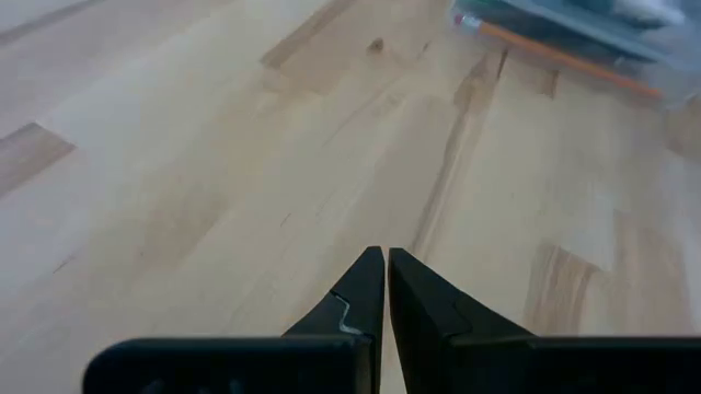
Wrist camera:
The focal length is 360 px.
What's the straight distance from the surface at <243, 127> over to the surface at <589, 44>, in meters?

0.321 meters

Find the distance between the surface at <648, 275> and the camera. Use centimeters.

18.4 centimeters

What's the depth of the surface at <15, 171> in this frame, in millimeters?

134 millimeters

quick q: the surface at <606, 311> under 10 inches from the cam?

Yes

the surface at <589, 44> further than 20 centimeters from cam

Yes

